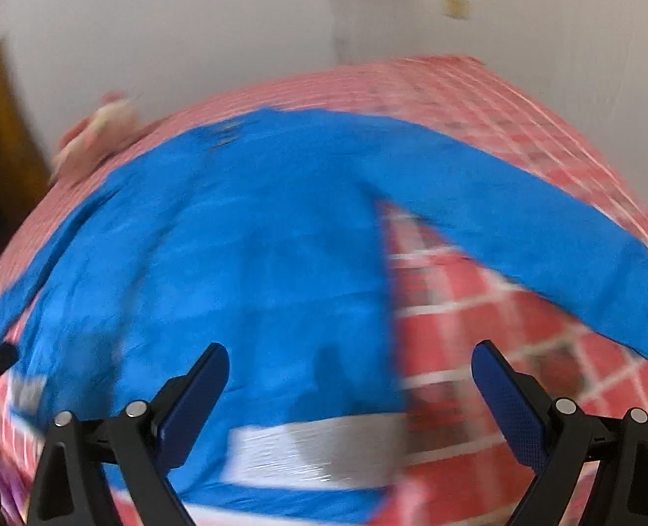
Find the depth of point (239, 85). Use m. Reply in plain English. In camera coordinates, point (239, 85) has a depth of 1.062 m.
How far does the camera sit from point (213, 330), in m? Reply in plain English. Seen from the camera, point (213, 330) lies at a depth of 0.221 m.
Tell me which of point (409, 234) and point (470, 384) sits nearer to the lens. Reply in plain English. Of point (470, 384) and point (409, 234), the one nearer the lens is point (470, 384).
Checking: how far is point (305, 279) from point (208, 127), in m? Reply in plain English. The distance separating point (305, 279) and point (208, 127) is roughly 0.457 m.
Can you tell me which is farther away, point (178, 215) or point (208, 127)? Reply in plain English. Between point (178, 215) and point (208, 127), the greater distance from the camera belongs to point (208, 127).
Between point (409, 234) and point (470, 384), what's the distance, in m? Reply in plain English. Measured point to point, point (409, 234) and point (470, 384) are 0.136 m apart.
What is the depth value of point (305, 279), in m? Reply in plain English. The range from the camera to point (305, 279) is 0.238 m.
Estimate how far point (178, 215) lies from point (239, 85) in the physical scene. Use m. Reply in plain English. In the real scene, point (239, 85) and point (178, 215) are separated by 1.008 m, point to point.
